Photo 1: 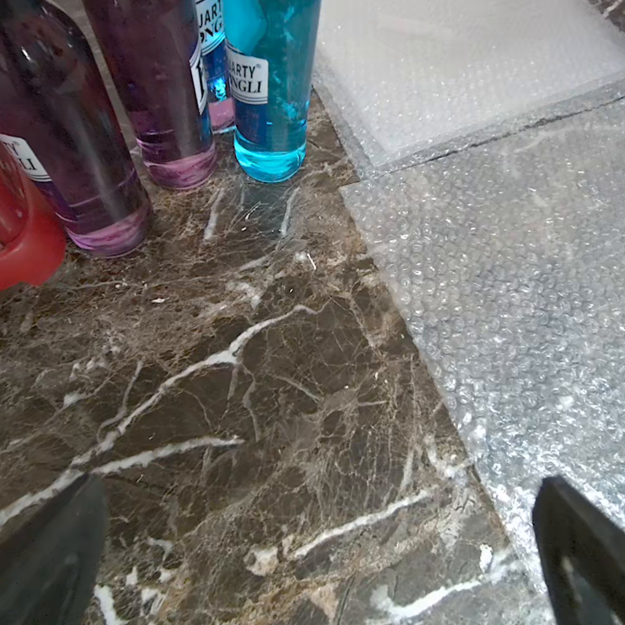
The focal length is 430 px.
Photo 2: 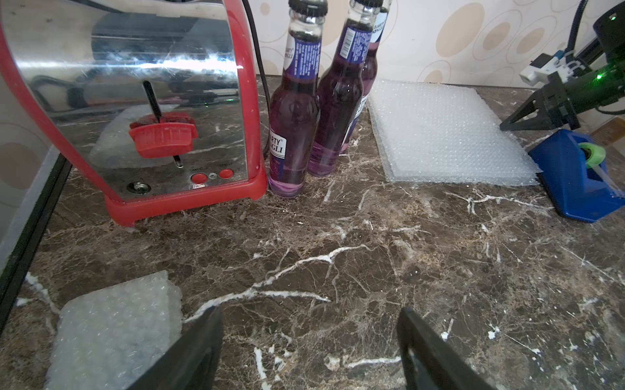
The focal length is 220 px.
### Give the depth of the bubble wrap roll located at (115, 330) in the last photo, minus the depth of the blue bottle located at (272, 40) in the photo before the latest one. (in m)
-0.056 meters

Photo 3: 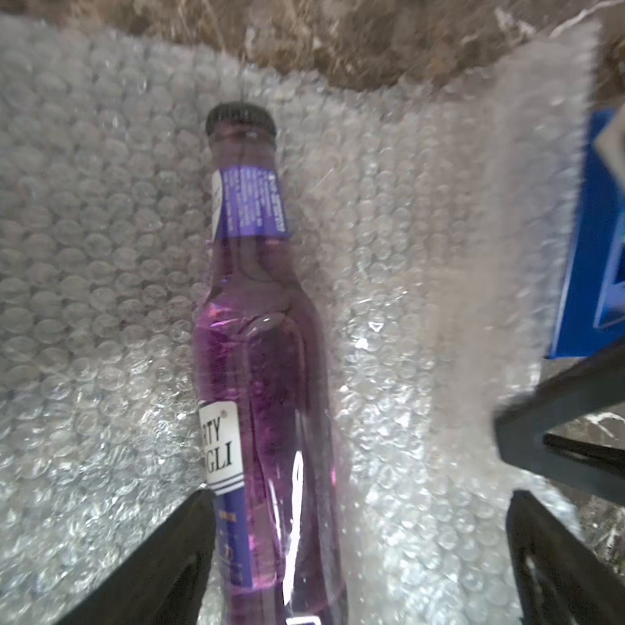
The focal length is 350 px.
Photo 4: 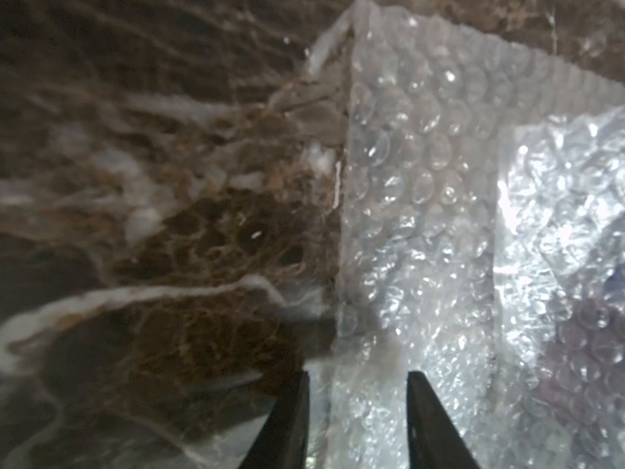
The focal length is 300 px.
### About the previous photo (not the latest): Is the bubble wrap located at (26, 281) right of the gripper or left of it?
left

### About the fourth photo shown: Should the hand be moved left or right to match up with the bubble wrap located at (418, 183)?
right

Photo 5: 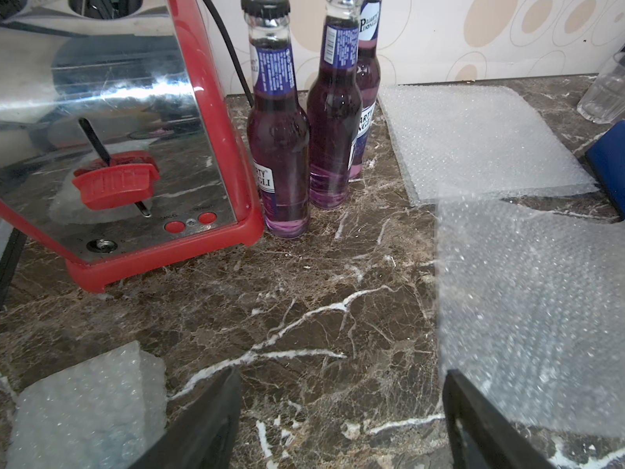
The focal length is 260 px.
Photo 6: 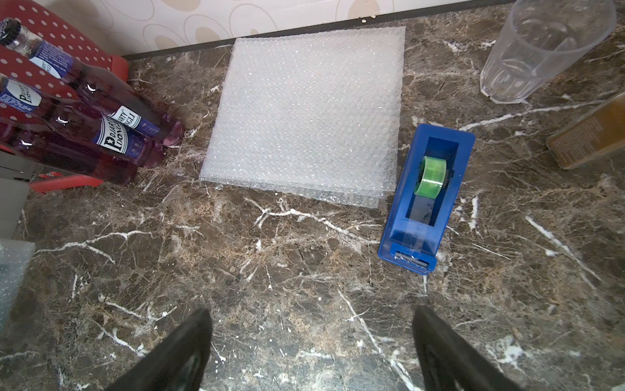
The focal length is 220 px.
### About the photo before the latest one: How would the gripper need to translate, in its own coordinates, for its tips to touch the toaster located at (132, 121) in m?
left 0.135 meters, up 0.073 meters and forward 0.120 meters

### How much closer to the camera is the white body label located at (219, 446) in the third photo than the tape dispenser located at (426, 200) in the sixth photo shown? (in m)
0.109 meters

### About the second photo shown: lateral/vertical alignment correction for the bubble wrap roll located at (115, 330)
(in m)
left 0.150 meters and down 0.076 meters

